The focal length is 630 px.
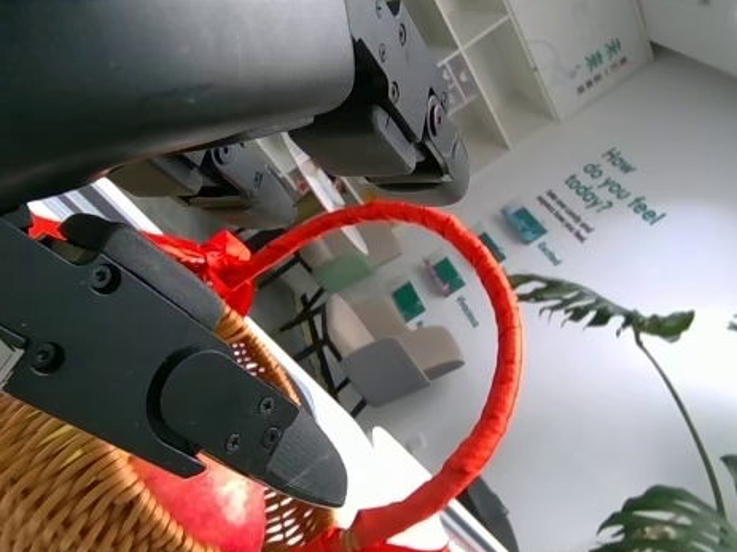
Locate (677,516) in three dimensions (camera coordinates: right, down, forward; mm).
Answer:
(728, 568, 1508)

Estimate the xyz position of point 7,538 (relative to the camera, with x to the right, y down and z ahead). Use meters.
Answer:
(-0.112, 0.082, 0.192)

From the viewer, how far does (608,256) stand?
10.644ft

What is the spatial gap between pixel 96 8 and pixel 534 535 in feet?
9.641

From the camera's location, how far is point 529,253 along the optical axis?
3522 millimetres

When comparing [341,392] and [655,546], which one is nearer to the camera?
[655,546]

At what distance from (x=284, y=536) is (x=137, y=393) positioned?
0.252m

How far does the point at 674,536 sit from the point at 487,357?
1.838 m

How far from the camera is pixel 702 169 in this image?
325.6cm

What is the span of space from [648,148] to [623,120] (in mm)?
310

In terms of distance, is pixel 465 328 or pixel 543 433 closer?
pixel 543 433

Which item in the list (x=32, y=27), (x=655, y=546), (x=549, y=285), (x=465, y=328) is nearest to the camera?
(x=32, y=27)

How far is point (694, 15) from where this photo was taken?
134.10 inches

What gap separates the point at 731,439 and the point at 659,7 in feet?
8.129

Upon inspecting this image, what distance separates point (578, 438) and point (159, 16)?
299.1 cm

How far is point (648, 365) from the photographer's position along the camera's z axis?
282.3 centimetres

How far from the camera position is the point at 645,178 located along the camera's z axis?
3402mm

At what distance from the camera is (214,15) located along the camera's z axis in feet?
0.226

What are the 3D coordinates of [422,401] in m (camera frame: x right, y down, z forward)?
(0.281, 0.659, 3.329)

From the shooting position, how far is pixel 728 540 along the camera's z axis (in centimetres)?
144.4

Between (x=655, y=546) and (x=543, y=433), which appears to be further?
(x=543, y=433)

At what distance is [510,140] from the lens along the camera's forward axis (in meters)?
4.110

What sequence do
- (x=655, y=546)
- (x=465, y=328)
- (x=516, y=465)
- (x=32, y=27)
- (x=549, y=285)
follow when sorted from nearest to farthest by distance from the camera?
(x=32, y=27) < (x=655, y=546) < (x=549, y=285) < (x=516, y=465) < (x=465, y=328)
